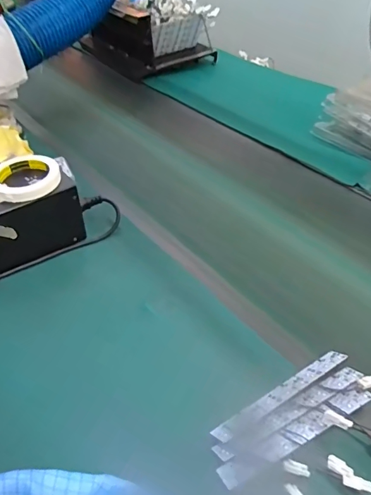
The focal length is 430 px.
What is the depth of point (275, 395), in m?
0.480
